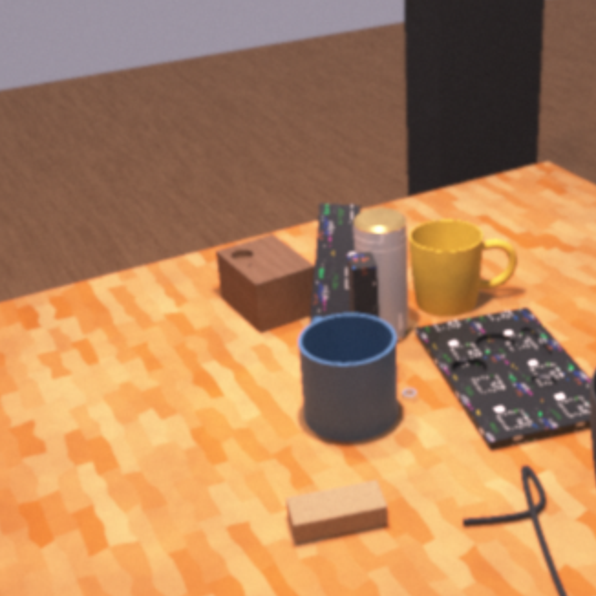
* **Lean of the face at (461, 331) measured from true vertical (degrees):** 90°
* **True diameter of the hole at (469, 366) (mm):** 35 mm
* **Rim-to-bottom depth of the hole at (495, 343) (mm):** 6 mm
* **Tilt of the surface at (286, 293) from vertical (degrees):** 0°
